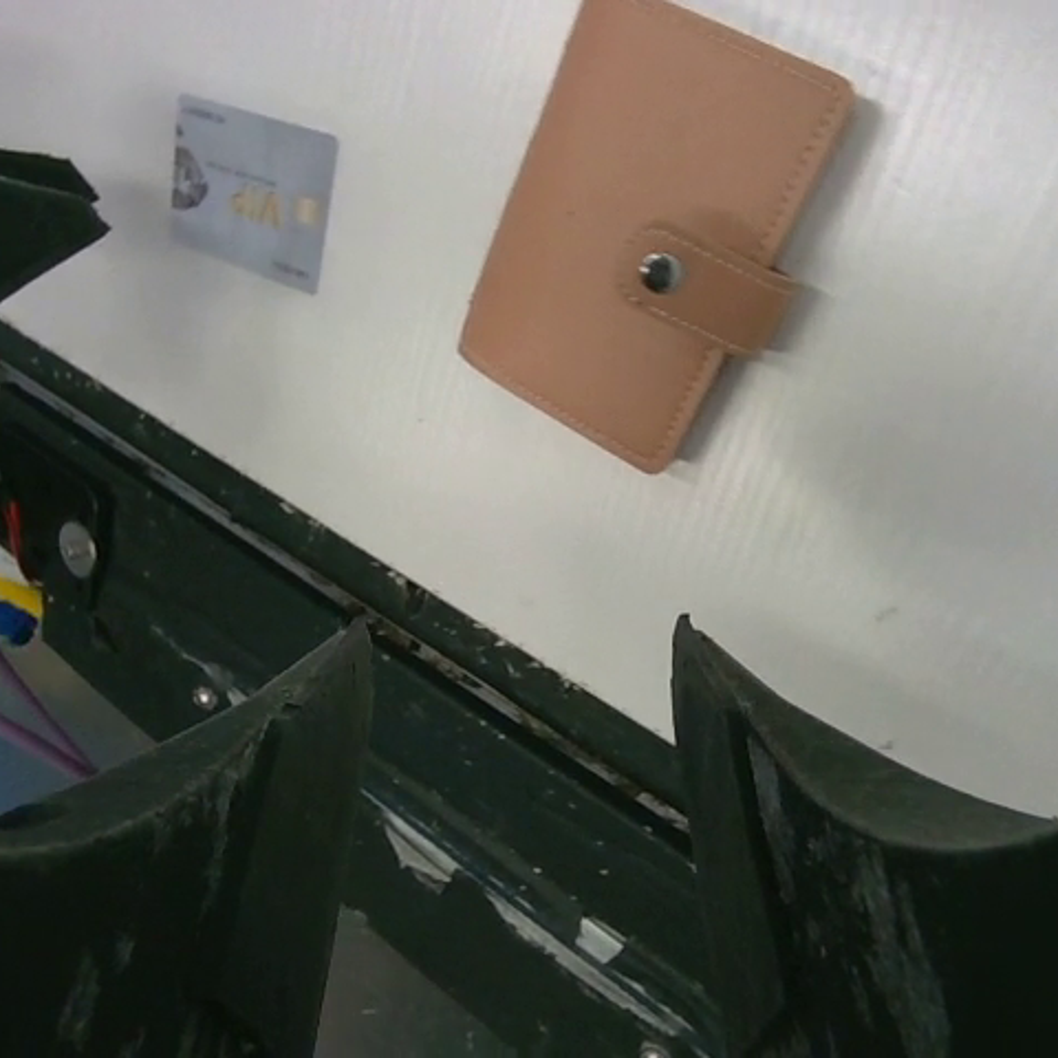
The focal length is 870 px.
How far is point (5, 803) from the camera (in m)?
0.540
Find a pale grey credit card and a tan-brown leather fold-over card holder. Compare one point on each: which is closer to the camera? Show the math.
Pale grey credit card: pixel (252, 177), depth ~ 31.0 cm
Tan-brown leather fold-over card holder: pixel (684, 137), depth ~ 20.5 cm
Comparison: 20.5 < 31.0
Closer: tan-brown leather fold-over card holder
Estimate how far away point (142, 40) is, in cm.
32.7
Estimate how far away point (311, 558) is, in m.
0.343
